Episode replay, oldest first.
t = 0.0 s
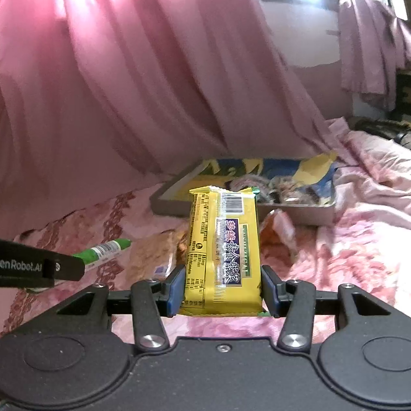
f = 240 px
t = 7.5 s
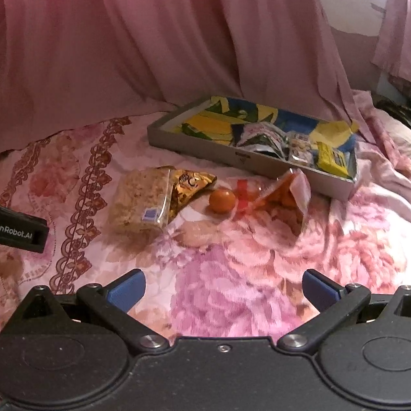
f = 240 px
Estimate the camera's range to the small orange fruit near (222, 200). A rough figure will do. around 31 centimeters
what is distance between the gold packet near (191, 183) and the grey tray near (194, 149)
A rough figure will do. around 8 centimeters
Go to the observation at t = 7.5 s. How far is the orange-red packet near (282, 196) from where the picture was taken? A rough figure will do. around 31 centimeters
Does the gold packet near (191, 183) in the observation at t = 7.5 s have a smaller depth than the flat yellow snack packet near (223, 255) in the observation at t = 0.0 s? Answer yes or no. no
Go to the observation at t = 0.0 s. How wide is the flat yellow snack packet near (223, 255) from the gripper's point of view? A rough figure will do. around 4 centimeters
